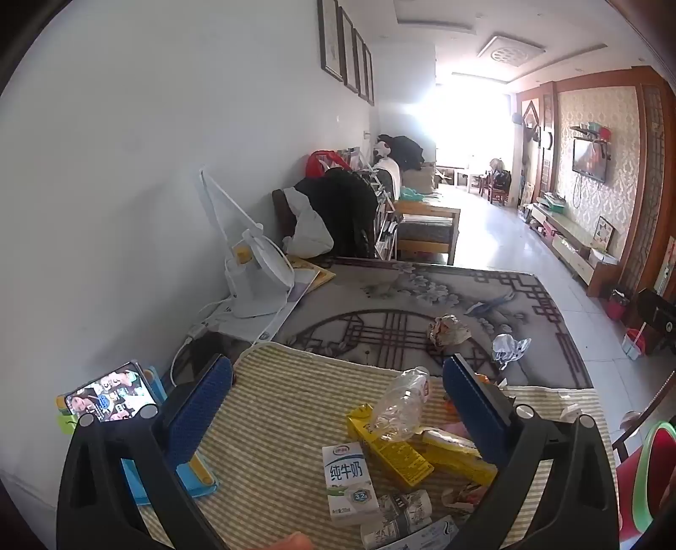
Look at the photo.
Which one is more in the foreground, the point at [324, 428] or the point at [446, 219]? Tell me briefly.
Answer:
It's the point at [324, 428].
Which one is more in the foreground, the point at [399, 130] or the point at [325, 411]? Tell me briefly.
Answer:
It's the point at [325, 411].
Which one is more in the foreground, the point at [245, 216] or the point at [319, 158]? Tell me briefly.
Answer:
It's the point at [245, 216].
Give the depth of the point at [462, 153] relative to the camera. (Unit: centimetres) Tell me briefly.
Answer:
About 430.2 centimetres.
